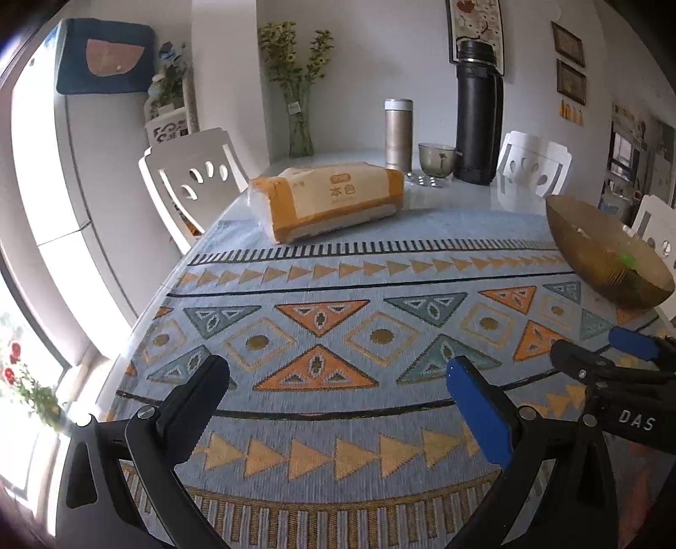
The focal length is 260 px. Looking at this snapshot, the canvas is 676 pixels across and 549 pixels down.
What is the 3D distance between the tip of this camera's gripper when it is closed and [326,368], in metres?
0.054

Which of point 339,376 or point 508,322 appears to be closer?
point 339,376

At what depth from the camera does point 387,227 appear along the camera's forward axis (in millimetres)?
347

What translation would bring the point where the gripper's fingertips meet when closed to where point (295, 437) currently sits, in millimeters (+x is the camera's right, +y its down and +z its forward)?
(-23, 59, 6)

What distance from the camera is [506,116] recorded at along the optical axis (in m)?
0.770

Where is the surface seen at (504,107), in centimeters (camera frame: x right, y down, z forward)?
(72.8, -75.3, 74.5)

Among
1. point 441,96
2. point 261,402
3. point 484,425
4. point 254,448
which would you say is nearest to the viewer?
point 484,425

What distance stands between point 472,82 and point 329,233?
20.50 inches

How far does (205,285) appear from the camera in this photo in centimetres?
26.2

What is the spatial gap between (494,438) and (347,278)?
0.690 feet

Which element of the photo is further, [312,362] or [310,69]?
[310,69]

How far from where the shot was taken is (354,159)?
75.9 cm

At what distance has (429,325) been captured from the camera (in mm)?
203

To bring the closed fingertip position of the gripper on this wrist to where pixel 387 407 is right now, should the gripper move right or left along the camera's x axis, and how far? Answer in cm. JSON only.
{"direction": "right", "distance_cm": 3.4}

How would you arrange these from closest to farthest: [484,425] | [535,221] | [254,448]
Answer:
[484,425]
[254,448]
[535,221]

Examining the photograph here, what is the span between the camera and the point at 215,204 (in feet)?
2.023

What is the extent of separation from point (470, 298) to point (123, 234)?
3.352 feet

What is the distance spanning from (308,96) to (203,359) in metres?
0.916

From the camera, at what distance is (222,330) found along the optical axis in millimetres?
208

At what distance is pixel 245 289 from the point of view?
9.97 inches

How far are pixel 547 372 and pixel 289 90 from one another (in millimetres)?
986

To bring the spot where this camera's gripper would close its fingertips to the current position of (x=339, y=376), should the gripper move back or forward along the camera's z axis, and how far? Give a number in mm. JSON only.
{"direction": "forward", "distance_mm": 41}

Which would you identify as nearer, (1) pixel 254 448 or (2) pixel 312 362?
(1) pixel 254 448

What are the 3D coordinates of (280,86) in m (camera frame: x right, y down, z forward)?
(-0.190, -0.681, 0.701)

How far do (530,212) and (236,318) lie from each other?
559mm

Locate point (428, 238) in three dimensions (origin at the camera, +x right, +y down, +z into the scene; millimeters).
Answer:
(121, -57, 320)

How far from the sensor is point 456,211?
0.394m
